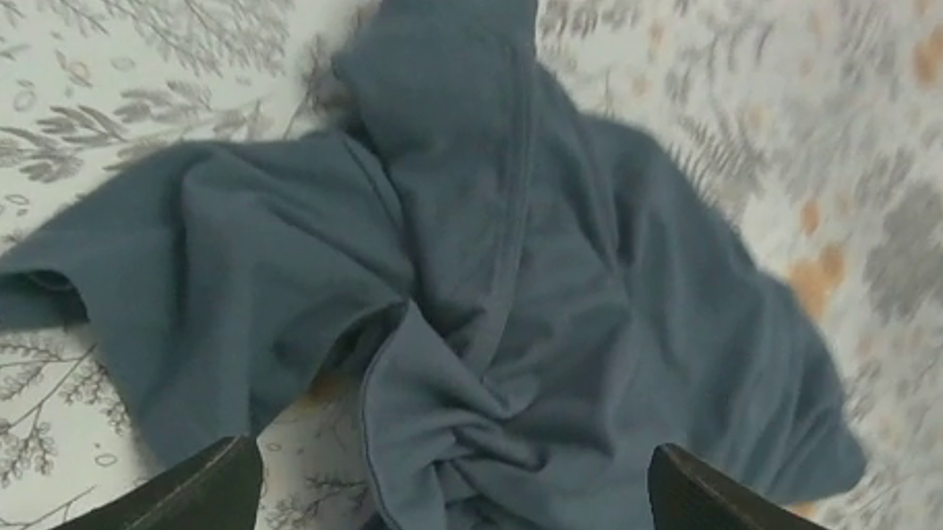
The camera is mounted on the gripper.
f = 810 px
| the blue cloth at 542,311 distance from fingertips | 217 millimetres |
| the floral-print cloth at 32,19 distance from fingertips | 250 millimetres |
